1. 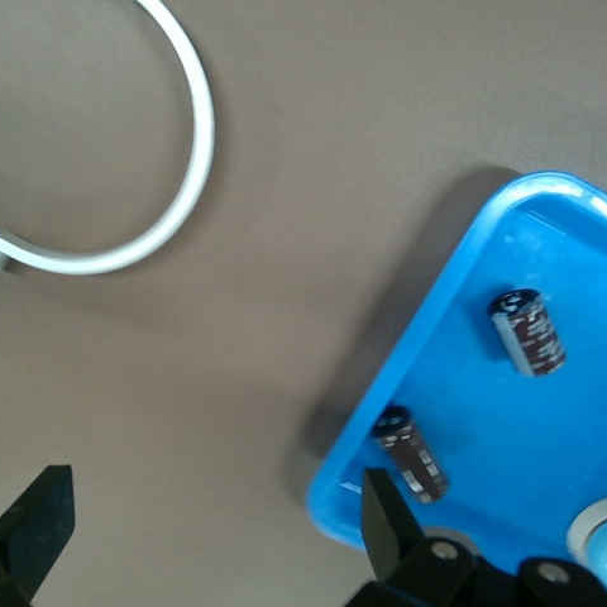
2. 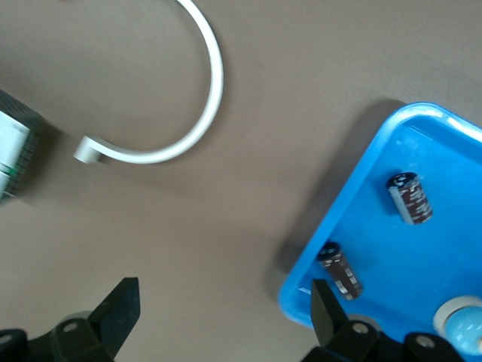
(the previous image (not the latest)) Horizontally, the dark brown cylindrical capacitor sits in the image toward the right.
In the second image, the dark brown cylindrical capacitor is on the right.
